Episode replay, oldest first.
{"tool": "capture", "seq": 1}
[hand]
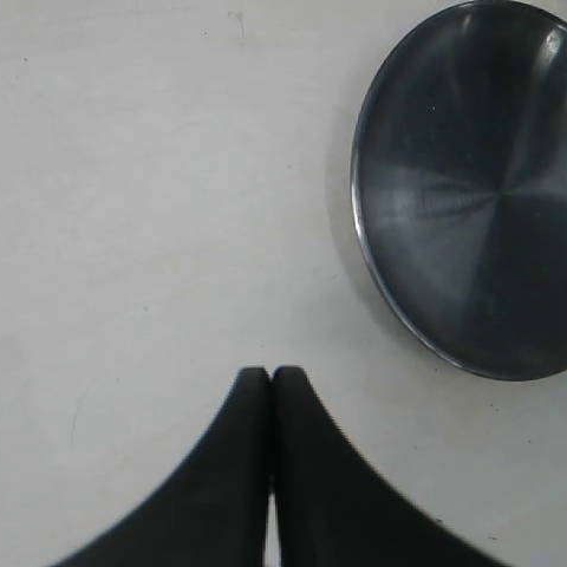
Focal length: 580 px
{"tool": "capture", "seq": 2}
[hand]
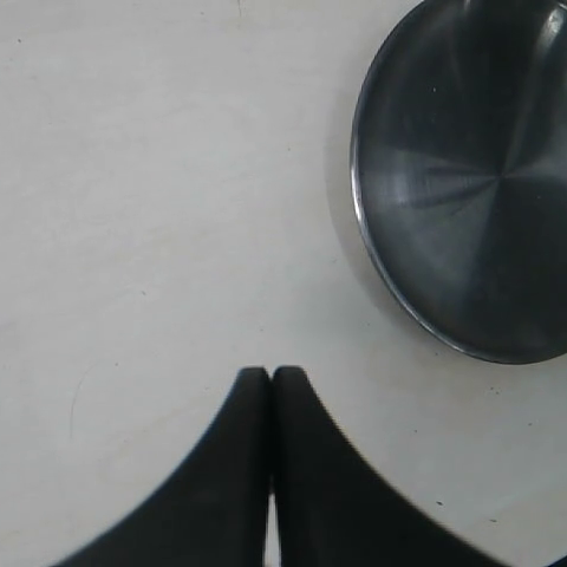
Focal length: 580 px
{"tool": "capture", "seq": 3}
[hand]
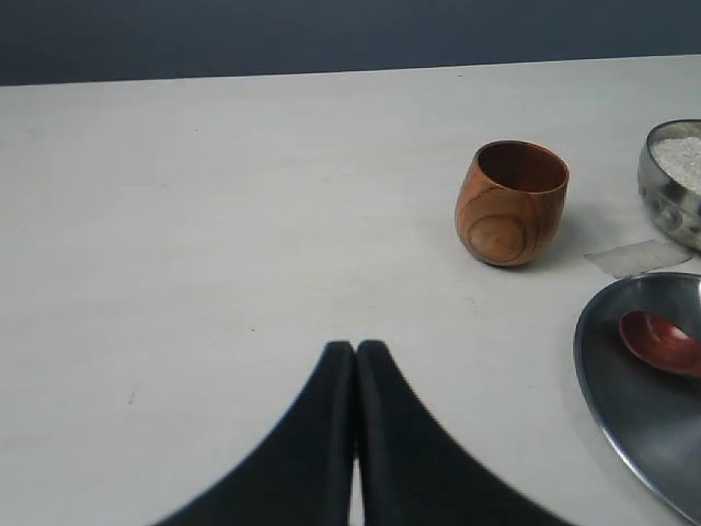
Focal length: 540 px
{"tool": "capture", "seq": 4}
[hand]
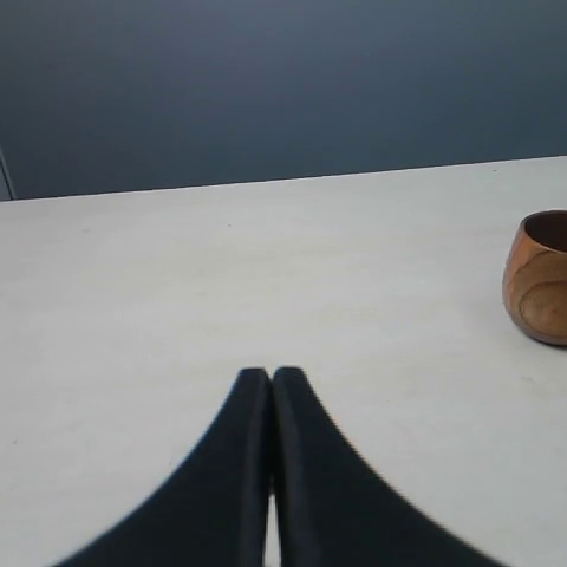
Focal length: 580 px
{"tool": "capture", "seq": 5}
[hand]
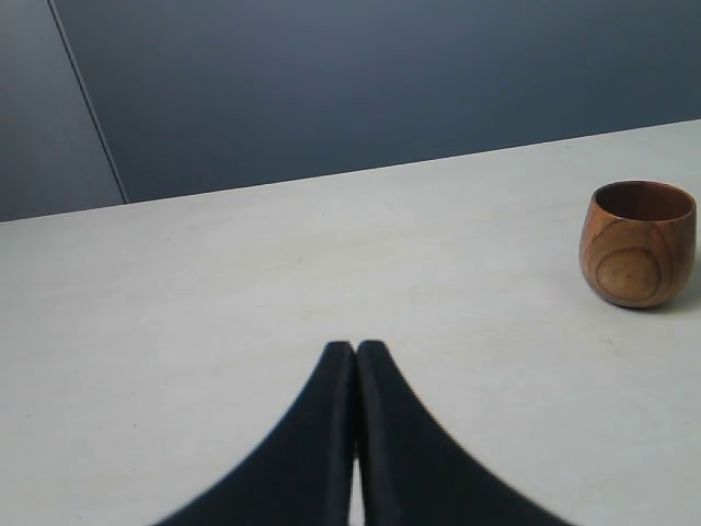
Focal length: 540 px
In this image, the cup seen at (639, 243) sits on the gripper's right.
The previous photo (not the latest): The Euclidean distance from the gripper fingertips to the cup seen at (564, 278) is 31 cm.
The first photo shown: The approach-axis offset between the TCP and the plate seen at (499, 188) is 22 cm.
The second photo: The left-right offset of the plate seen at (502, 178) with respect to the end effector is 13 cm to the right.
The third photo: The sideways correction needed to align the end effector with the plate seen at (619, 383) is 17 cm to the right.
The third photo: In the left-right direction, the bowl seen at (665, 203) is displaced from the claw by 24 cm to the right.
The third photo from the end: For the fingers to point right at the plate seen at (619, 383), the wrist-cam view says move down.
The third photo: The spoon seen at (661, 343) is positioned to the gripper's right.
